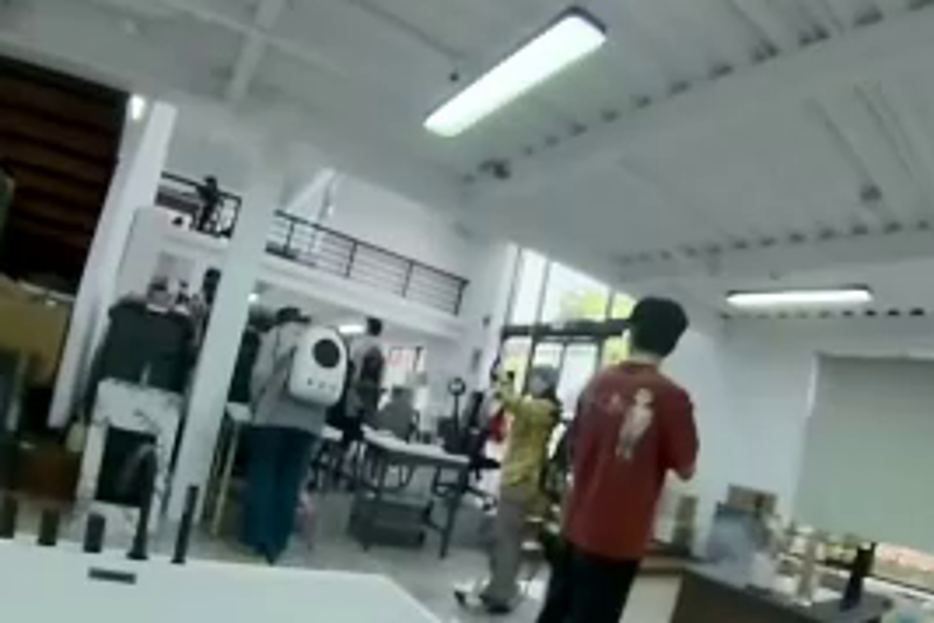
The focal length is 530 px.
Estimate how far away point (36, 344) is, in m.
2.892
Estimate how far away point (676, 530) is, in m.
5.456
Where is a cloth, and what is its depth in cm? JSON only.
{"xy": [638, 421], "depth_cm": 157.5}
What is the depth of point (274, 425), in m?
2.994
